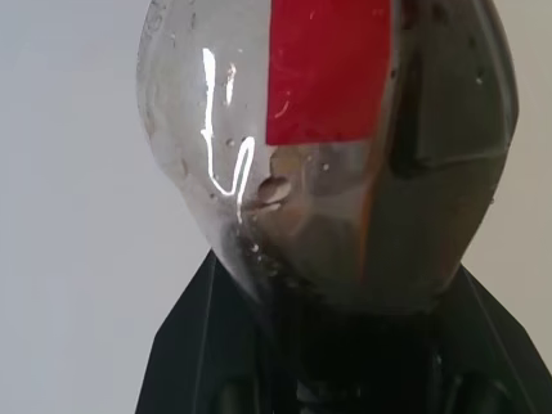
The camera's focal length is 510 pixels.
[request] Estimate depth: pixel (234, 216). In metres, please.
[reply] The camera is 0.063 m from pixel (234, 216).
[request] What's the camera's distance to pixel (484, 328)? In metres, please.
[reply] Looks like 0.069 m.
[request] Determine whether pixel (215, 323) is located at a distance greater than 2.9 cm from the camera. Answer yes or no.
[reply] Yes.
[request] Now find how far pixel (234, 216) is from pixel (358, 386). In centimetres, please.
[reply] Approximately 2.9 cm.
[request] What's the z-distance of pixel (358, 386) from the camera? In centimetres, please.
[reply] Looks like 6.9 cm.
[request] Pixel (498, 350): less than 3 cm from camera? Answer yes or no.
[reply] No.
